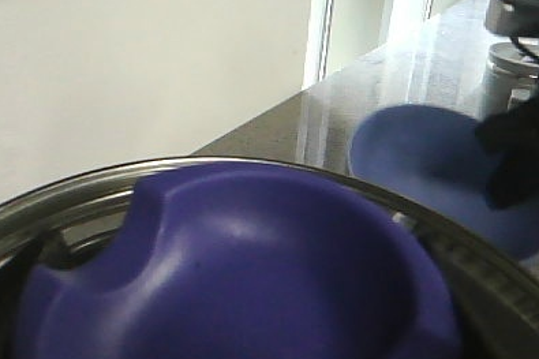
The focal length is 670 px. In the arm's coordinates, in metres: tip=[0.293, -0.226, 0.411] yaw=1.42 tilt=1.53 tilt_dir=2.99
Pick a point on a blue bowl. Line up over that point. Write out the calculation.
Blue bowl: pixel (257, 307)
Spot straight below the gripper: (232, 281)
Error right in the picture ~ 0.003 m
Error up in the picture ~ -0.019 m
Picture right, in the arm's axes = (cos(yaw), sin(yaw)) = (cos(1.42), sin(1.42)) = (0.150, 0.989)
Picture up, in the arm's axes = (-sin(yaw), cos(yaw)) = (-0.989, 0.150)
Move = error right * picture right + error up * picture up = 0.003 * (0.150, 0.989) + (-0.019) * (-0.989, 0.150) = (0.019, 0.000) m
New position = tip + move = (0.293, -0.226) + (0.019, 0.000) = (0.312, -0.226) m
Distance to move = sqrt(0.019**2 + 0.000**2) = 0.019 m
Lined up to begin with (within 0.02 m)? 0.019 < 0.02, so yes
